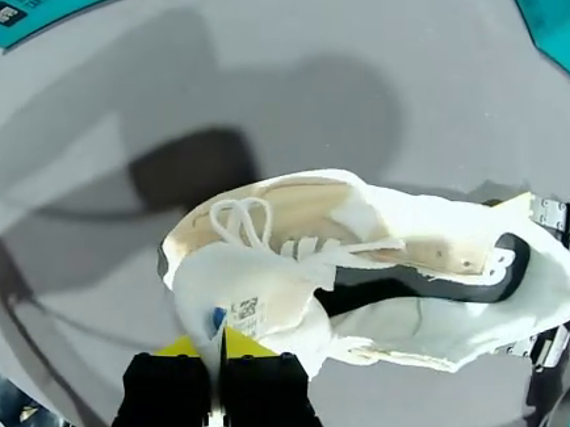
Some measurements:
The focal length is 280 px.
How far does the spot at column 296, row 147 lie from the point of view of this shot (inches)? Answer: 8.2 inches
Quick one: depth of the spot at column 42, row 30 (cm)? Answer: 21.2 centimetres
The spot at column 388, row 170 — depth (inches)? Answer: 8.1 inches
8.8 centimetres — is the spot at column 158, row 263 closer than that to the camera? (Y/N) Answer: N
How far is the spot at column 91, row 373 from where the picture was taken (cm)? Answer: 23.5 centimetres
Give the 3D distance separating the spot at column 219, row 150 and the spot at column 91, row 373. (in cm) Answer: 30.5 centimetres
